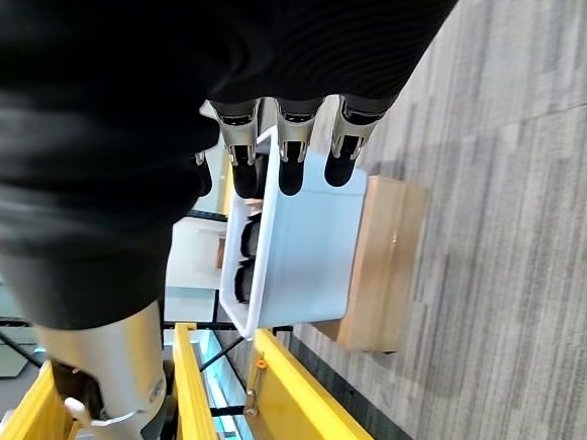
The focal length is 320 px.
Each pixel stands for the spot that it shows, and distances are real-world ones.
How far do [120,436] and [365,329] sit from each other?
70.3 centimetres

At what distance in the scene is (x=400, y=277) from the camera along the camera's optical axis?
78.2cm

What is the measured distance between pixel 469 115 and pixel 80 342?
810 mm

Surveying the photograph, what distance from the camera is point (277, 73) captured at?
85mm

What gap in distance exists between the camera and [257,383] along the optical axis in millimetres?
1106

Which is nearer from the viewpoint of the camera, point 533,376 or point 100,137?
point 100,137

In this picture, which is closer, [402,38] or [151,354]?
[402,38]

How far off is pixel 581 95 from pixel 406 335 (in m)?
0.567

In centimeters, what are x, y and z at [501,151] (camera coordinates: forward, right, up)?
(64.5, 39.9, 13.0)

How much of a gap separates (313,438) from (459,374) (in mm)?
373

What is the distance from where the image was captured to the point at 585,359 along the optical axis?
1.572 feet

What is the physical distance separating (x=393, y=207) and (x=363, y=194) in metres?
0.077

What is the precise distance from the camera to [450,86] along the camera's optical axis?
2.543 feet

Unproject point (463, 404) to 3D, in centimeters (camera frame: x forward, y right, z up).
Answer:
(62.8, 33.4, -36.4)

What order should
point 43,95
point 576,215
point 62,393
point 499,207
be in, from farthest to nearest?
point 499,207 > point 576,215 > point 62,393 > point 43,95

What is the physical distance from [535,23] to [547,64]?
89mm

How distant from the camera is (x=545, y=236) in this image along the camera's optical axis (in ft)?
1.826

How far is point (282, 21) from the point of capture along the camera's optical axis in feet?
0.223

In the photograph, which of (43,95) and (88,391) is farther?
(88,391)

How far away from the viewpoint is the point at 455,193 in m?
0.722

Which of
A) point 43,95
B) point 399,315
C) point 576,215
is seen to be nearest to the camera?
point 43,95

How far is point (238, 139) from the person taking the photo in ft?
0.500

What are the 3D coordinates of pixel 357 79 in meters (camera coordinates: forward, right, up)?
(0.091, 0.017, 0.039)
